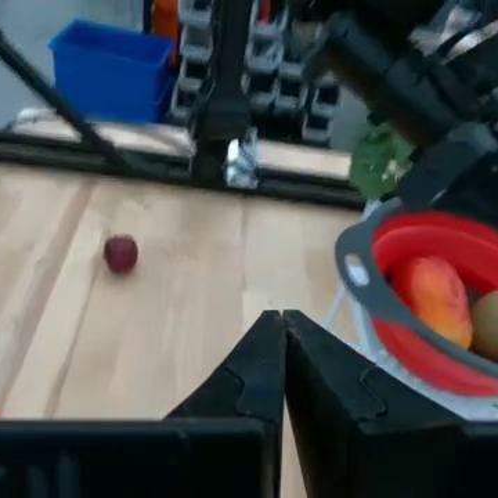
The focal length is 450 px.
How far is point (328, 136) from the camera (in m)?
2.39
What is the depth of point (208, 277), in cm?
59.9
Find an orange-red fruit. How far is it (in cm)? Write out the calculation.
Location: (436, 300)
Edges: (410, 262), (472, 338)
Size in the image = √((472 − 410)² + (338 − 262)²) = 98 px
Real size ≈ 7.9 cm
Distance = focal length × real size ÷ size in the image = 450 × 7.9 ÷ 98 = 36.3 cm
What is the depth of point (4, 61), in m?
0.59
